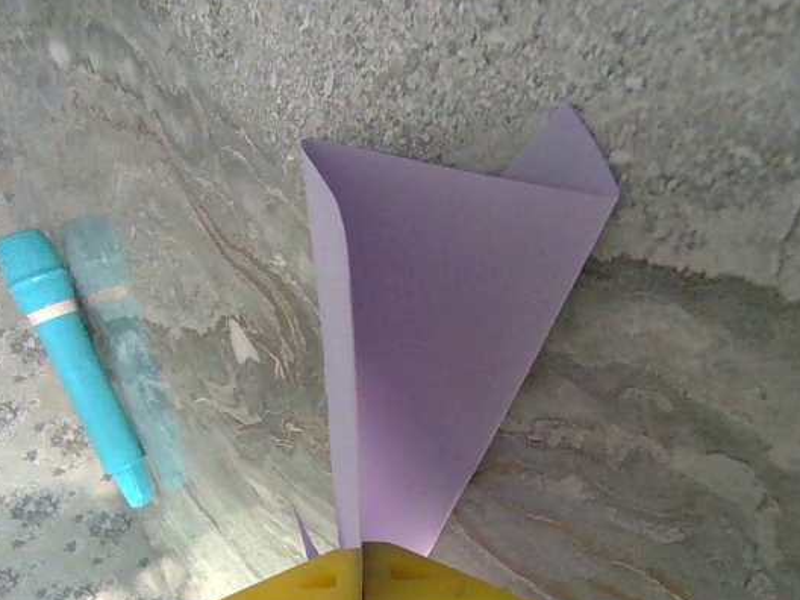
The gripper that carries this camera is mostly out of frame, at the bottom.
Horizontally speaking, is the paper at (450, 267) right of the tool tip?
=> Yes.
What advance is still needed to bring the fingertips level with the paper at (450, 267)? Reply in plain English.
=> The forward offset of the paper at (450, 267) from the gripper's fingertips along the gripper's axis is 24 millimetres.
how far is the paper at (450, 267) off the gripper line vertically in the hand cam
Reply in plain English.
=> In the eye-in-hand camera, the up/down gap between the gripper's aim and the paper at (450, 267) is 43 millimetres up.
